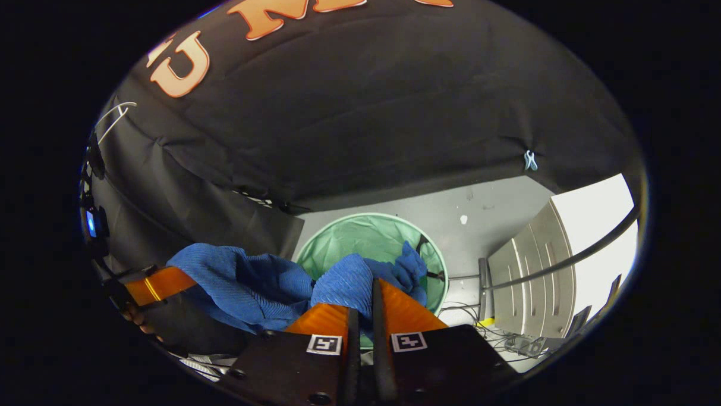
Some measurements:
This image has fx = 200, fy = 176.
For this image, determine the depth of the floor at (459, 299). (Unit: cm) 66.4
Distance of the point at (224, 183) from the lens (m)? 0.778
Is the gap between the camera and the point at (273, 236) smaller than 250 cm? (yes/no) yes
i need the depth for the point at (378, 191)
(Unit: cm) 102.0
